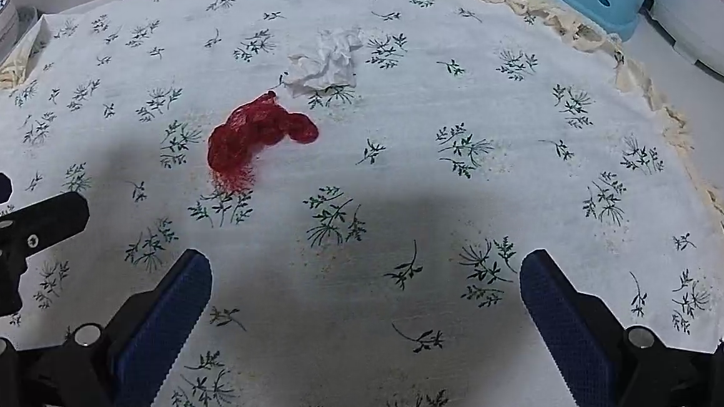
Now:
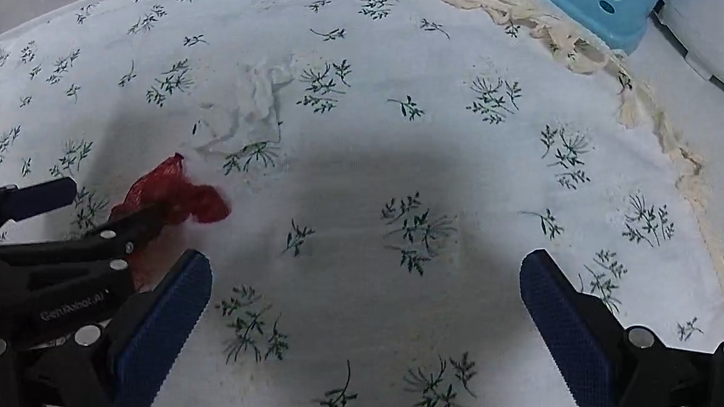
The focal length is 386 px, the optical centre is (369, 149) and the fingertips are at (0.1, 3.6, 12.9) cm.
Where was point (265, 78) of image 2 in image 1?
[343, 40]
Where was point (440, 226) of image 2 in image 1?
[481, 146]
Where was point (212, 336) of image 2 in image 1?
[299, 226]
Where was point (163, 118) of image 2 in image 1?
[251, 70]
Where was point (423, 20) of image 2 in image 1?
[460, 9]
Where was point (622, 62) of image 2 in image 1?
[616, 43]
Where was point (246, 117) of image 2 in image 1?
[335, 60]
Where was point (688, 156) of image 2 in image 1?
[673, 114]
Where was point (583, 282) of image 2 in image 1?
[592, 193]
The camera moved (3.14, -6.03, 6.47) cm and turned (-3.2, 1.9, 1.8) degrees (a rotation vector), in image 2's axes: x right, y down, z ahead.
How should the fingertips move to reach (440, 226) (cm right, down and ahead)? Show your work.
Same point in image 1: (481, 146)
Lens distortion: small
Without the rotation = (481, 146) rotated by (3.2, -1.9, -1.8) degrees = (467, 121)
Parallax in y = 121 - 226 = -105 px
Pixels from centre = 121 - 149 = -28 px
Depth = (focal length · move down - pixels from centre · move ahead) / parallax = (386 · (-6.03) - (-28) · 6.47) / (-105) = (-2327.58 - (-181.16)) / (-105) = -2146.42 / (-105) = 20.4 cm
Right of the camera ≈ 3.9 cm
Down from the camera ≈ 4.2 cm
From the fingertips = (right, down, depth) - fingertips = (3.9, 4.2, 20.4) - (0.1, 3.6, 12.9) = (3.8, 0.6, 7.5) cm
Between the fingers? no
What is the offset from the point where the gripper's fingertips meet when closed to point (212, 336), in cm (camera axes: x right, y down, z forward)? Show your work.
Same point in image 1: (299, 226)
Lens distortion: too large to triangulate
Estimated depth ≈ 17.1 cm
Right of the camera ≈ -8.2 cm
Down from the camera ≈ 9.7 cm
From the fingertips = (right, down, depth) - fingertips = (-8.2, 9.7, 17.1) - (0.1, 3.6, 12.9) = (-8.3, 6.1, 4.2) cm
Between the fingers? no
